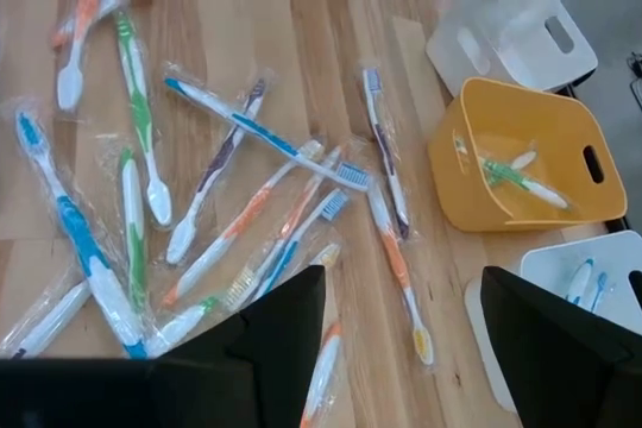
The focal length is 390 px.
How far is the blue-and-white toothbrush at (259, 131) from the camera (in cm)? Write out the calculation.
True size ≈ 17.9 cm
Endpoints: (166, 85), (367, 185)
Size in pixels = √((367 − 166)² + (185 − 85)²) = 225 px
Depth = focal length × true size ÷ size in pixels = 390 × 17.9 ÷ 225 = 31.0 cm
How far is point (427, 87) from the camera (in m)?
0.46
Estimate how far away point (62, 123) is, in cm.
26.9
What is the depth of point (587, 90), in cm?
243.2
